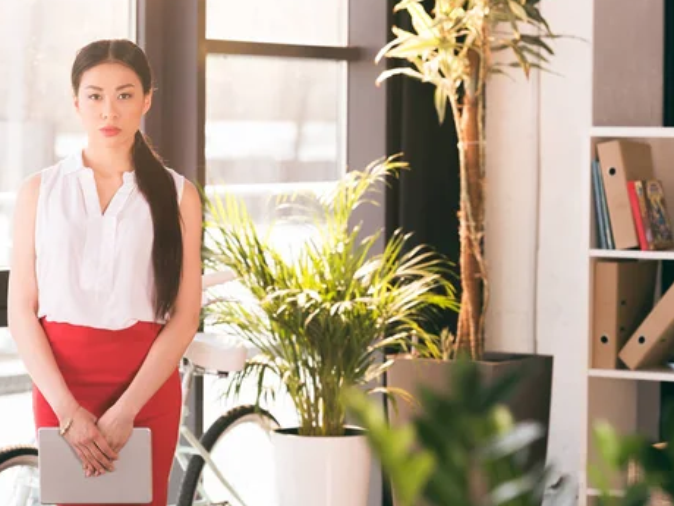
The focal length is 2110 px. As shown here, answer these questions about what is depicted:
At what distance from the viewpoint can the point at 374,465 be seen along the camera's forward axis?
283 inches

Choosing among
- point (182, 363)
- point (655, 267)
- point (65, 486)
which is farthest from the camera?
point (655, 267)

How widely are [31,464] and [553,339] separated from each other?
348 cm

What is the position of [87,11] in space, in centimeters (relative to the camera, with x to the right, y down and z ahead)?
(-75, -73, 635)

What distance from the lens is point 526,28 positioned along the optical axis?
8157 mm

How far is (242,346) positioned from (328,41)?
2.19 m

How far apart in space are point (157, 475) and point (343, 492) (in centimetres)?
168

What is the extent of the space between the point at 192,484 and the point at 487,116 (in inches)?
105

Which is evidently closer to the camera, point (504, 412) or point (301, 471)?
point (504, 412)

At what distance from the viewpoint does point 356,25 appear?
775 cm

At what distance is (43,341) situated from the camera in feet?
14.8

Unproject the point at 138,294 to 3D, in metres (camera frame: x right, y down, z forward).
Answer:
(-0.43, 0.09, 4.59)

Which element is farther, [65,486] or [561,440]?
[561,440]

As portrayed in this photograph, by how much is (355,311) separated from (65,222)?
6.36 feet

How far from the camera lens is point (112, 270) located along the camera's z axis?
454 centimetres

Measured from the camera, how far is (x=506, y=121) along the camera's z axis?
322 inches

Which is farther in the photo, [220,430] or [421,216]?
[421,216]

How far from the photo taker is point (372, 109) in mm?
7727

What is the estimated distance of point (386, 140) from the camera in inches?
303

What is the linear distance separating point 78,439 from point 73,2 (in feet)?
7.00

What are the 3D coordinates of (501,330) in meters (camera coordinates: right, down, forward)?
(0.65, 0.30, 8.29)

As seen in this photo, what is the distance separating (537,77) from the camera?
26.6 feet

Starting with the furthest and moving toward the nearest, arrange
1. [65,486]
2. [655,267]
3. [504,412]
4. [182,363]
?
[655,267] > [182,363] > [65,486] > [504,412]
